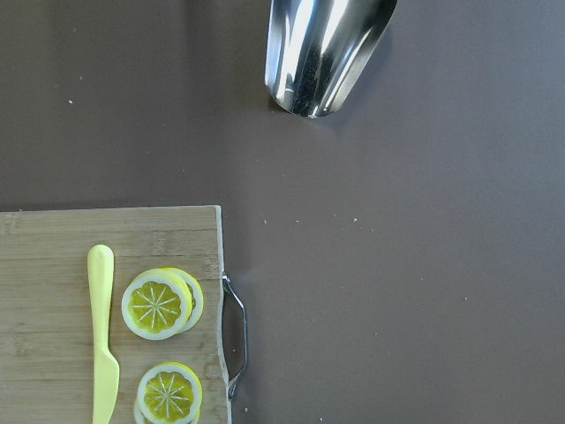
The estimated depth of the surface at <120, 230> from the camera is 36.1 centimetres.
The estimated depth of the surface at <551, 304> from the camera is 36.8 centimetres.
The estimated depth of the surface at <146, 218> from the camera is 36.0 centimetres.
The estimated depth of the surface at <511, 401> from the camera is 37.5 centimetres.
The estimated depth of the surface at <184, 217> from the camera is 35.9 centimetres.
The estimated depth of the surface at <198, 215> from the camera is 35.9 centimetres.
